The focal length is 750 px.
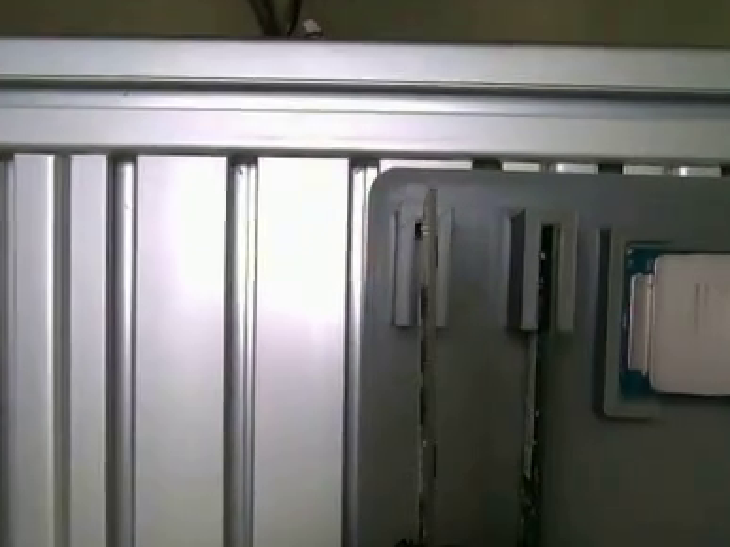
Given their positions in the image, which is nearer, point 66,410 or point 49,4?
point 66,410

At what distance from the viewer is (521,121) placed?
0.25 m

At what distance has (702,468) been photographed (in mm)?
232

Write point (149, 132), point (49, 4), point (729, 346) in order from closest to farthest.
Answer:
point (729, 346)
point (149, 132)
point (49, 4)

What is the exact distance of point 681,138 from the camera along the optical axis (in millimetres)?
247

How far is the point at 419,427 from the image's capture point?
229 millimetres

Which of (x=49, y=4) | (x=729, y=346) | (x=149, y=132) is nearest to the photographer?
(x=729, y=346)

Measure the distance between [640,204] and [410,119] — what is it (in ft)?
0.26

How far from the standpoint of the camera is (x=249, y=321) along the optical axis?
245 millimetres

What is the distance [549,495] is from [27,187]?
7.76 inches

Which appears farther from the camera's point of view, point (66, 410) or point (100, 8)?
point (100, 8)

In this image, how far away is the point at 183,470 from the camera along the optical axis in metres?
0.24

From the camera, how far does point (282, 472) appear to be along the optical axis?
240 mm

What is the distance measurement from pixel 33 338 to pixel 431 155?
0.473 feet

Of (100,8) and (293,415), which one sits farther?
(100,8)

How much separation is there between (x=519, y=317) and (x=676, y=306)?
4.7 cm

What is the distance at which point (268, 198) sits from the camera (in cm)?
24.7

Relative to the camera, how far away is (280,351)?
9.58 inches

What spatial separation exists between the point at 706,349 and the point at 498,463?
0.07m

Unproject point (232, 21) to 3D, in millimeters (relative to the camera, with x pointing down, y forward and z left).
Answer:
(-358, 1100, 189)

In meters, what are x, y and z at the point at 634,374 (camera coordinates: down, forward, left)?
(0.031, 0.226, -0.083)

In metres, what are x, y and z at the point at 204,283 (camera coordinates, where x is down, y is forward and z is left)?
(0.004, 0.245, 0.053)

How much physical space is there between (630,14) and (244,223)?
1.02 meters
